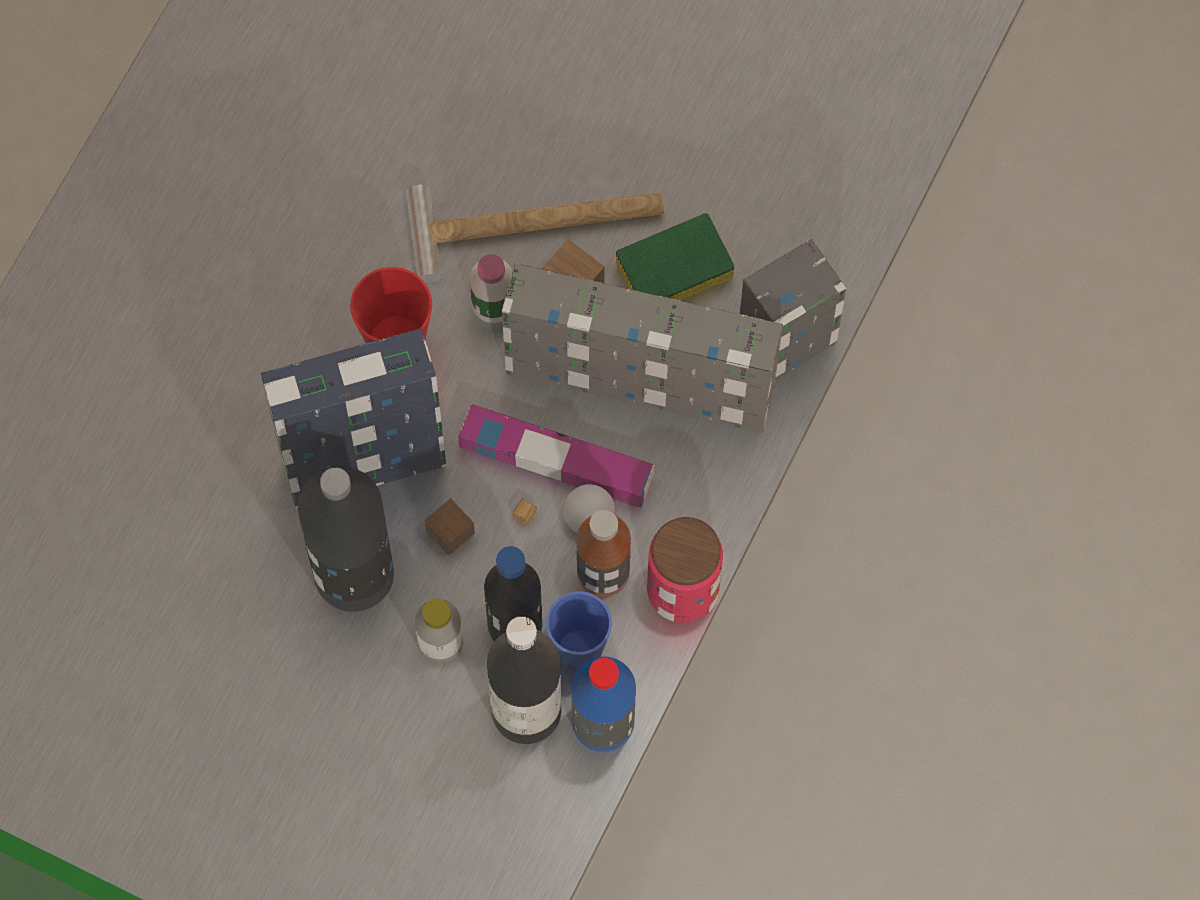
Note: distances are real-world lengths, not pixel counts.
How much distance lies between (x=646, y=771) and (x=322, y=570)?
871 millimetres

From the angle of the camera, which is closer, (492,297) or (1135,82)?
(492,297)

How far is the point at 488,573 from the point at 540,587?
0.187 ft

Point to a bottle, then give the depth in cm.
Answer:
(603, 554), 381.7 cm

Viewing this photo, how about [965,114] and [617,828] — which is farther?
[617,828]

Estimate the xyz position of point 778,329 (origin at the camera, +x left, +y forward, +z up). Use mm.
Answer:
(-191, 3837, 129)

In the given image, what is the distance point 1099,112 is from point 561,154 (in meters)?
1.049

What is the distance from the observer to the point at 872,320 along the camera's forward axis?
15.642ft

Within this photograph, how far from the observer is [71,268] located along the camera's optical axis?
13.345 feet

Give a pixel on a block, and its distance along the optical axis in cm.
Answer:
(524, 512), 395.2 cm

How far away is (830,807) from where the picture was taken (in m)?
4.547

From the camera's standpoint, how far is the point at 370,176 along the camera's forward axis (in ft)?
13.472

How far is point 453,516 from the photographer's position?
3930mm

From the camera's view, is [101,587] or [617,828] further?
[617,828]

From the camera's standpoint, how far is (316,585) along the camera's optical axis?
392.3cm

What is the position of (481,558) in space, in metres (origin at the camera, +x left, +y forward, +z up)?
(0.130, 3.954, -0.119)

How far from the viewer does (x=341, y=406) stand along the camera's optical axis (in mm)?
3722

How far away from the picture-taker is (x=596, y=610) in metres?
3.856

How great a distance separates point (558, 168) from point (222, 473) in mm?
524
